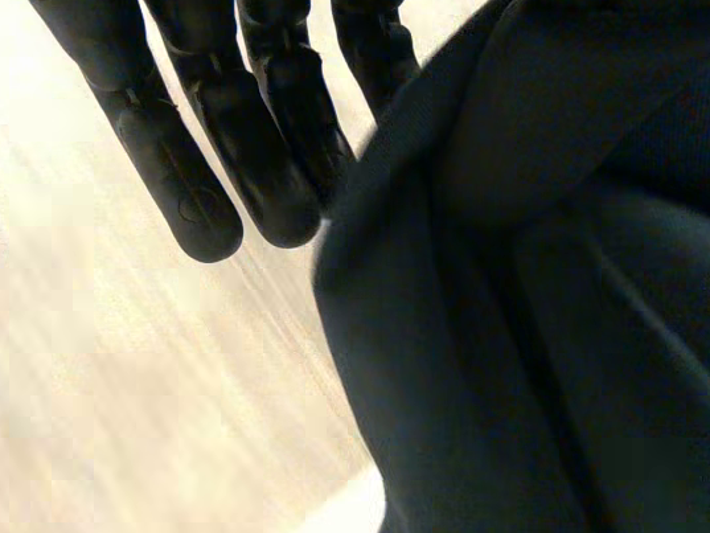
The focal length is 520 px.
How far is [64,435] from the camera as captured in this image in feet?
1.619

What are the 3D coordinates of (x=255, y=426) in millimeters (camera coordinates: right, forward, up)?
(-106, 557, -171)

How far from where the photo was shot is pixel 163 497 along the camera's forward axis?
20.30 inches

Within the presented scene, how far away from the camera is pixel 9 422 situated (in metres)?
0.480

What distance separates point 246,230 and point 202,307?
0.322 ft

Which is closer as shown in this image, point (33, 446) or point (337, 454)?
point (33, 446)

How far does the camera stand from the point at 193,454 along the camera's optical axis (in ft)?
1.742

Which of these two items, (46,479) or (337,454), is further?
(337,454)

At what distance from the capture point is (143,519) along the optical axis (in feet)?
1.663

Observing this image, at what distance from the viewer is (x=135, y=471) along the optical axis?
0.511m

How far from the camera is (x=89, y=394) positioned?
50.6cm

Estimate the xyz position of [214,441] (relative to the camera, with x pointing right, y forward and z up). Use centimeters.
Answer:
(-14.5, 54.0, -18.1)

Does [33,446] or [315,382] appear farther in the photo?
[315,382]

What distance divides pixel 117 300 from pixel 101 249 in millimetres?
56

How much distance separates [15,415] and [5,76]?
1.121 ft

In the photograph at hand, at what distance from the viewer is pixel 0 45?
1.718 ft

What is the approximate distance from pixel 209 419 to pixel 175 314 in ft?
0.381

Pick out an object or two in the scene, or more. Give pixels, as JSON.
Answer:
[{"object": "cloth", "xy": [561, 327]}]
